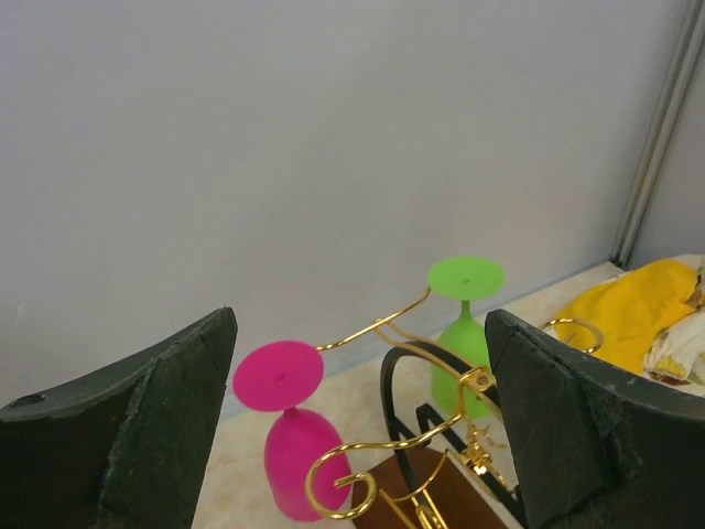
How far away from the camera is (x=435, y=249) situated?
0.67 metres

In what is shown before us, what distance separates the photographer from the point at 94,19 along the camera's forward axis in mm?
363

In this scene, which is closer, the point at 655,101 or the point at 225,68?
the point at 225,68

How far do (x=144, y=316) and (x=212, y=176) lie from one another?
0.20m

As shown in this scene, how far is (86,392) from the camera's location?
0.08 m

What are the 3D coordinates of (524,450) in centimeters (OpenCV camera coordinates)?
(4.4, 4.9, 11.3)

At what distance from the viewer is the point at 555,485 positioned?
0.10 meters

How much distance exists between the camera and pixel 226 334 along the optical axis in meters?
0.14

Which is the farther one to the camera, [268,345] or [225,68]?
[225,68]

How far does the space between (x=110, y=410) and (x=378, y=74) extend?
0.49 metres

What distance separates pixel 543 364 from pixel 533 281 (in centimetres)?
76.1

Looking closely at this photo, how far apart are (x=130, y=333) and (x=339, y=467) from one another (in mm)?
310

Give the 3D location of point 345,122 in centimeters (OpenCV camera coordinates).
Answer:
(-1.5, -16.7, 50.5)

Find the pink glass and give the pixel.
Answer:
(295, 442)

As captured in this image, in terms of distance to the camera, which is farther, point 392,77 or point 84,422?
point 392,77

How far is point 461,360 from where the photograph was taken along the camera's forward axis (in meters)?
0.30

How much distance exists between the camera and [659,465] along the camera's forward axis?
0.06 meters

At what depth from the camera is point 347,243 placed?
59.5cm
